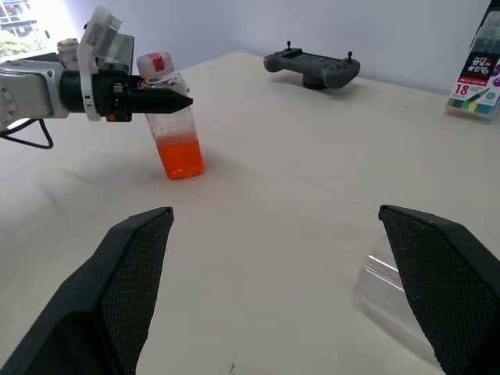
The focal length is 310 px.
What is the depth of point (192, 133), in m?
0.39
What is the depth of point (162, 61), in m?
0.35
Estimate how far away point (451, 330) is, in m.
0.07
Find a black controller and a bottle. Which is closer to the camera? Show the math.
Black controller: pixel (323, 72), depth ≈ 58.7 cm
Bottle: pixel (174, 130), depth ≈ 37.7 cm
Comparison: 37.7 < 58.7
Answer: bottle
